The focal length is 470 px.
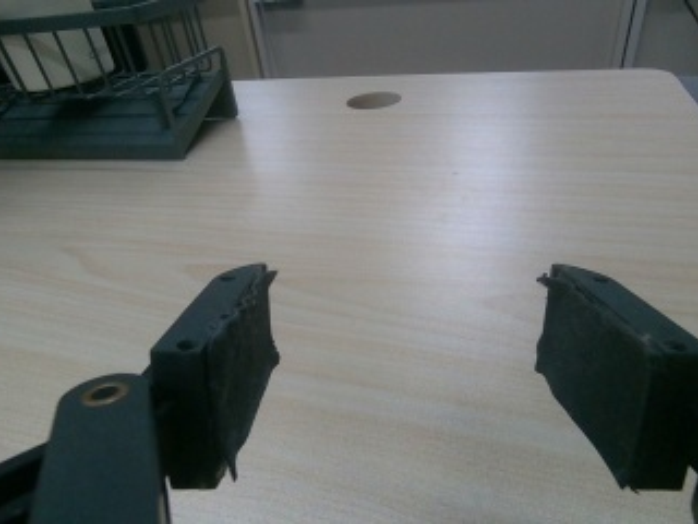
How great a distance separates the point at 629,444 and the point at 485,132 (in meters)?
0.326

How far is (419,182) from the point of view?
307 millimetres

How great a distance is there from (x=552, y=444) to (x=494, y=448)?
1.9 cm

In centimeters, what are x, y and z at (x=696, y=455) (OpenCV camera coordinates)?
(4.8, 2.7, 6.3)

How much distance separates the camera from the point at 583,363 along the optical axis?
0.080 metres

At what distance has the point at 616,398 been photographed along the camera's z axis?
0.071 m

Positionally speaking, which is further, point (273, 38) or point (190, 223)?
point (273, 38)

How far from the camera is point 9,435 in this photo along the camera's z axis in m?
0.179

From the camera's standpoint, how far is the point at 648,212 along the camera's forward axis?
0.252 metres

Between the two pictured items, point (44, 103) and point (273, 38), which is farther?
point (273, 38)

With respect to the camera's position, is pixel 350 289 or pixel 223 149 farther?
pixel 223 149

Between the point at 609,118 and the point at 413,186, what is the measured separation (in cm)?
18.3

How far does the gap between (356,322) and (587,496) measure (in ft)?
0.350

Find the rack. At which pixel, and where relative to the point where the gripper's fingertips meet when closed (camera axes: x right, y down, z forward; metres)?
(88, 103), offset (-0.251, -0.154, 0.327)

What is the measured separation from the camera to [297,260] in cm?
25.0

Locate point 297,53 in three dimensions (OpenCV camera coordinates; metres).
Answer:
(-0.184, -0.756, 1.720)

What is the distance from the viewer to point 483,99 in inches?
16.61

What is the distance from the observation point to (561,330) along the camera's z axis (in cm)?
8.7
